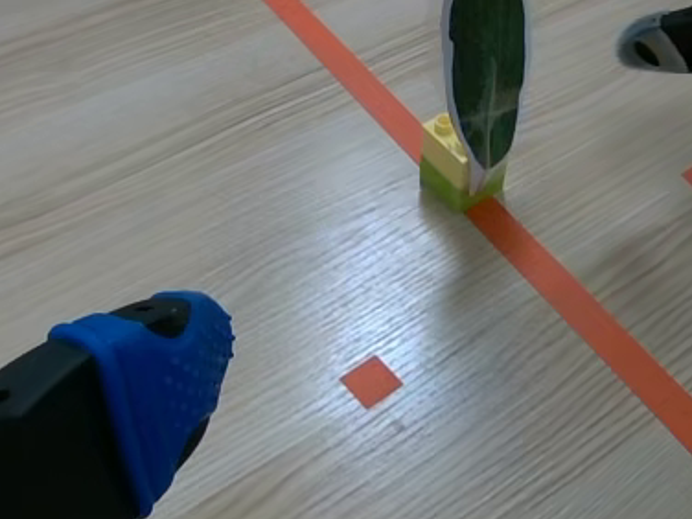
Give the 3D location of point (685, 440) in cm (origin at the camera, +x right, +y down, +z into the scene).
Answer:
(14.5, 7.8, 29.1)

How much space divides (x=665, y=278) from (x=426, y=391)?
0.133 metres

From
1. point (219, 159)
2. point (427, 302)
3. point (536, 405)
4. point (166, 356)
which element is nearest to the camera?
point (166, 356)

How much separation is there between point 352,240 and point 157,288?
0.095 m

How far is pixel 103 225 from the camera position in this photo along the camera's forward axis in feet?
1.236

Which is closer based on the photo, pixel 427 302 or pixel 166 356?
pixel 166 356

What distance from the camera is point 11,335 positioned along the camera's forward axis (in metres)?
0.343

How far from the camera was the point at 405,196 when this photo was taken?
1.236 feet

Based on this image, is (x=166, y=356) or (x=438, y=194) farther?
(x=438, y=194)

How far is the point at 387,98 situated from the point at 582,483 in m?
0.240

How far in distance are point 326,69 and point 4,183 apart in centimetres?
18.3

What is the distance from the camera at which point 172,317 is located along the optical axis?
0.334 feet

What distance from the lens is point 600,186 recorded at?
1.228 ft

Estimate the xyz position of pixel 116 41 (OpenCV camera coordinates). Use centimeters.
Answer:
(-13.5, -13.0, 45.8)

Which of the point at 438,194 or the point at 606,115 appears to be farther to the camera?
the point at 606,115

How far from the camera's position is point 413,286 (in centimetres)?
34.5

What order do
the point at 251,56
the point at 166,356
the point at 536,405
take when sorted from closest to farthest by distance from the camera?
the point at 166,356 < the point at 536,405 < the point at 251,56

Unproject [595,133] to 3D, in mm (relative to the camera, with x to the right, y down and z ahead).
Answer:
(140, -71, 397)

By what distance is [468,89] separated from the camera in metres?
0.307

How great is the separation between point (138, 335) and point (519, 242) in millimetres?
286

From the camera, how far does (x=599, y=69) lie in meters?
0.426

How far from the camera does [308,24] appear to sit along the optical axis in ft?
1.508
